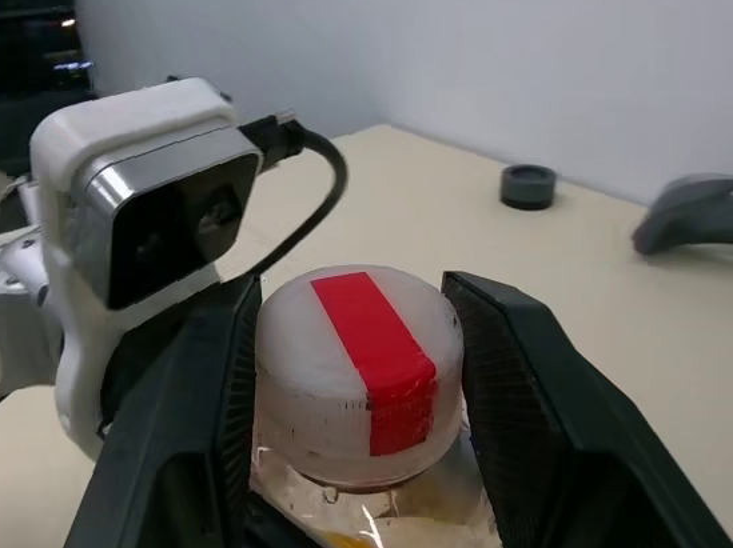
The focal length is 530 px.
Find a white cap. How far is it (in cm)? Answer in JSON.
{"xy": [359, 354], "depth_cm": 8.4}
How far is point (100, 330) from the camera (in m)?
0.14
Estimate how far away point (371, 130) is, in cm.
81.0
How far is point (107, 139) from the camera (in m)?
0.11
